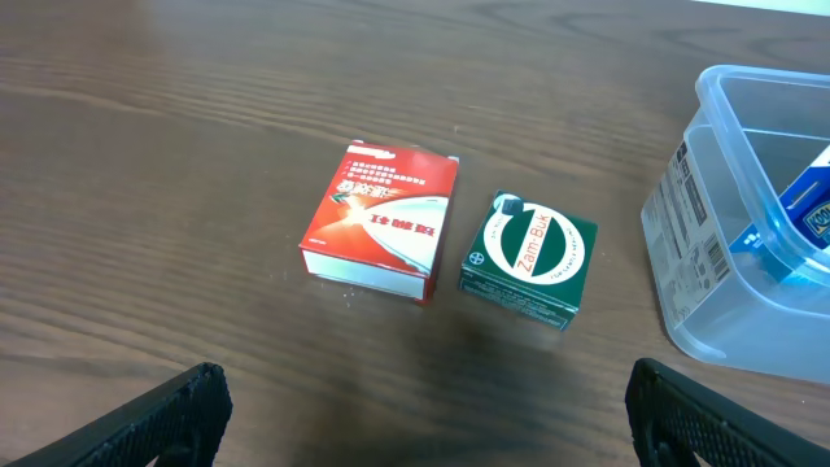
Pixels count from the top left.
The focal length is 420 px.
Suppose the picture is rotated 270 degrees clockwise. Is the container located at (716, 212) then in the bottom or top half? Return JSON. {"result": "top"}
Is the container located at (716, 212) lost if only the right half of the frame is kept? Return JSON. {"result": "no"}
